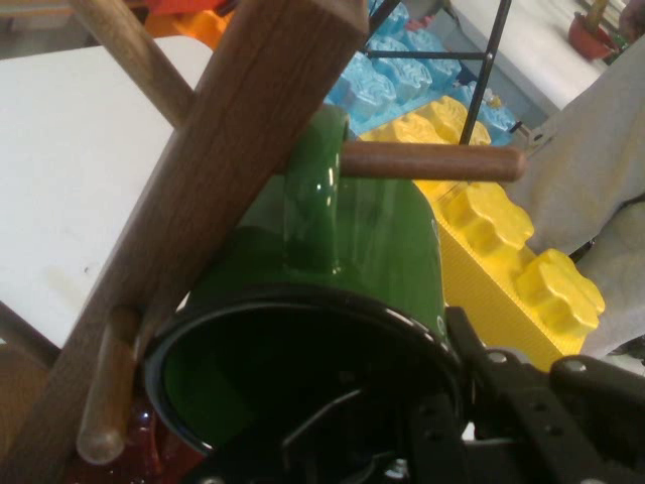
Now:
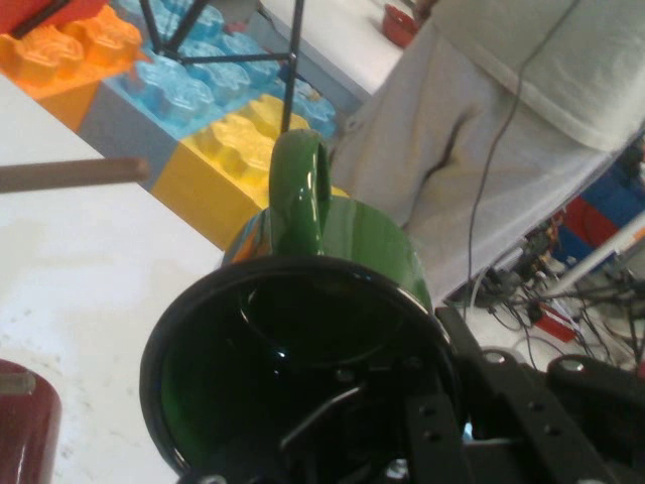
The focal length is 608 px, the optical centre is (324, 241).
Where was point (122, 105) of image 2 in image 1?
hidden
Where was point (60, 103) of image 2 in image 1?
hidden
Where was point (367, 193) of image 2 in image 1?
[548, 215]
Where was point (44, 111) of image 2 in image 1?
hidden
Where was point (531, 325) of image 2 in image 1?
out of view
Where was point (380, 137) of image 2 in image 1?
[574, 156]
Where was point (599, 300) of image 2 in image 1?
out of view
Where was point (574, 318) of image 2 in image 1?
out of view
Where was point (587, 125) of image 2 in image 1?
out of view
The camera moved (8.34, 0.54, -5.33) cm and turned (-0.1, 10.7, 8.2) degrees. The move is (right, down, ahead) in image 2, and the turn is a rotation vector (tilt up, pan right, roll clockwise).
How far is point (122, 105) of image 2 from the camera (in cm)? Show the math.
Match in image 1: hidden, so can't triangulate
Depth by eye ≈ 92.5 cm
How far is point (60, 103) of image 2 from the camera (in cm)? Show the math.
Match in image 1: hidden, so can't triangulate
Depth by eye ≈ 87.2 cm
